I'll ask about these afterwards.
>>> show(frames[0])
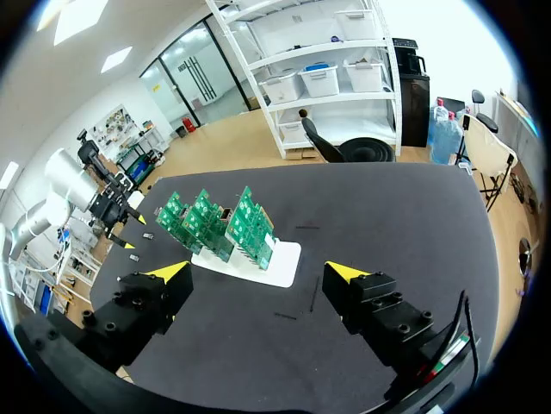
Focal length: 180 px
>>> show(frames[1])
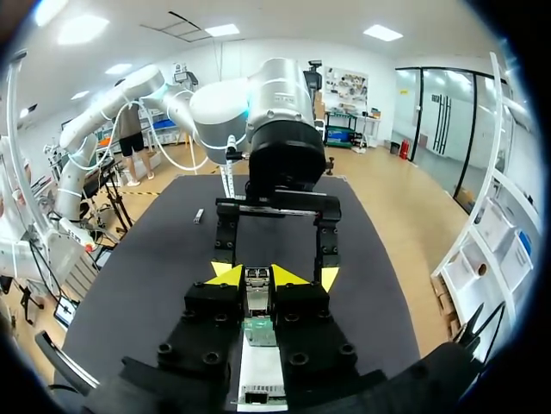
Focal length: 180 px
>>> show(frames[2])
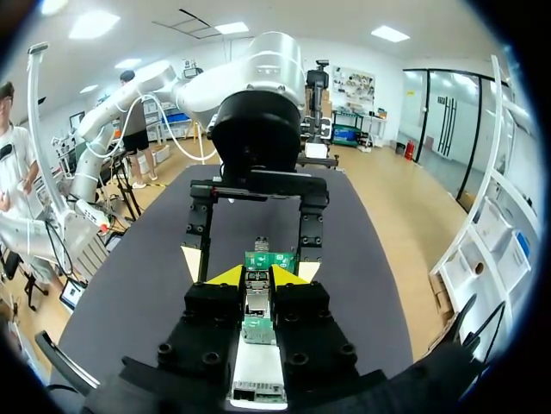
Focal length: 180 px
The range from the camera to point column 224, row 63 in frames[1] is two hundred ninety-four centimetres.
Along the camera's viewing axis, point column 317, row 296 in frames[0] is twenty-three centimetres out.
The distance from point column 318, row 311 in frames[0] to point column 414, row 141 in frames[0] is one hundred seventy-five centimetres.
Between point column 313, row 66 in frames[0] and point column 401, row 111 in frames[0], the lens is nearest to point column 401, row 111 in frames[0].
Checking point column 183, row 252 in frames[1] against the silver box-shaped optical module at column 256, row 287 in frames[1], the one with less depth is the silver box-shaped optical module at column 256, row 287 in frames[1].
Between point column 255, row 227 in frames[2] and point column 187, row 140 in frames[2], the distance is four hundred thirty-two centimetres.
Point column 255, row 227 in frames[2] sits forty-four centimetres from the camera.
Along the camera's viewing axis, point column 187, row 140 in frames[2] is four hundred one centimetres out.
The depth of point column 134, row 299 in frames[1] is twenty-five centimetres.
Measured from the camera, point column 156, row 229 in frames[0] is fifty-one centimetres away.
